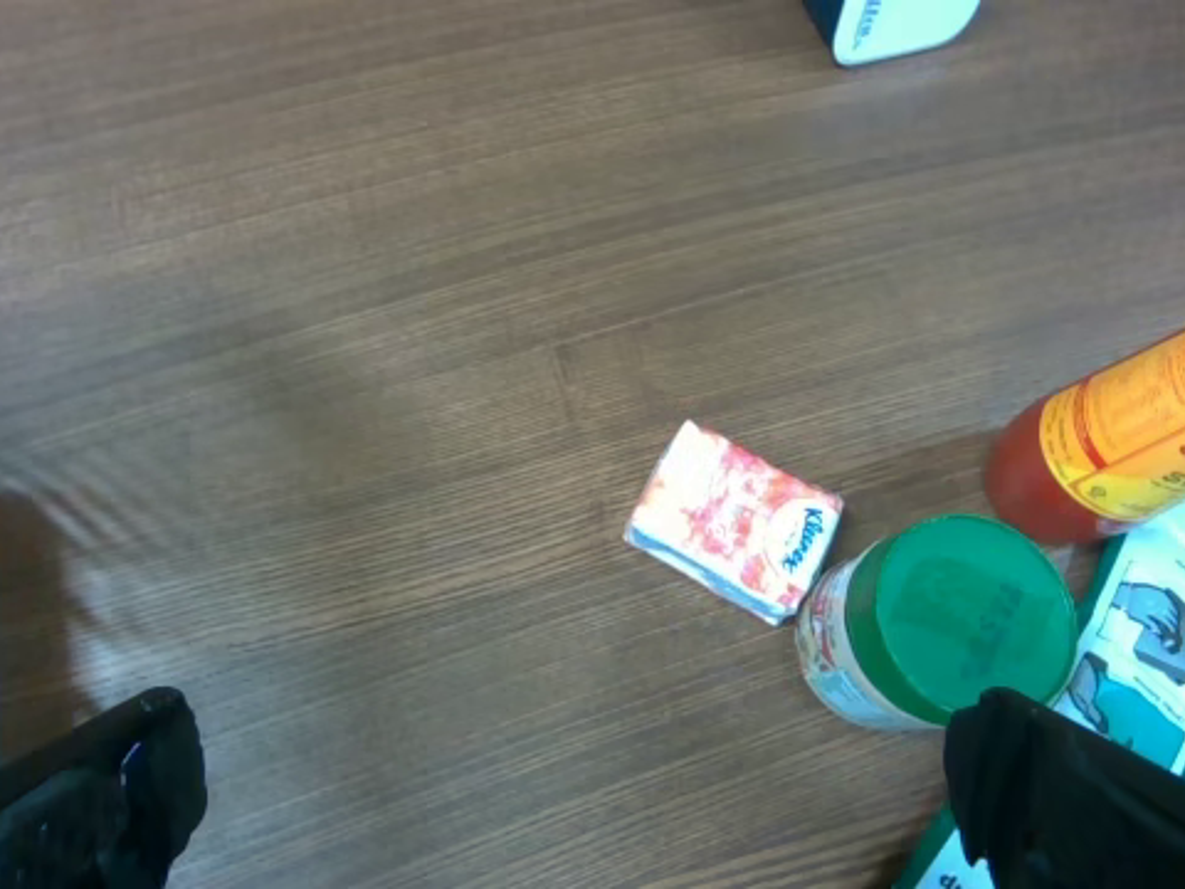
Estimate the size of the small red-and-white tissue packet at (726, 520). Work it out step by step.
Physical span: about 7.4 cm
Edges: (649, 480), (818, 567)
Apparent span = sqrt((818 - 649)^2 + (567 - 480)^2) = 190 px
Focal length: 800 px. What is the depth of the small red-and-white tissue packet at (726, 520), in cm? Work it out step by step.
Distance = focal length * physical span / apparent span = 800 * 7.4 / 190 = 31.2 cm
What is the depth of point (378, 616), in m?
0.32
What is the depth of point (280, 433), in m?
0.34
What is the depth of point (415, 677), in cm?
31.3
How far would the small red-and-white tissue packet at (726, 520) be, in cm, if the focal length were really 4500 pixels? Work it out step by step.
Distance = focal length * physical span / apparent span = 4500 * 7.4 / 190 = 175.3 cm
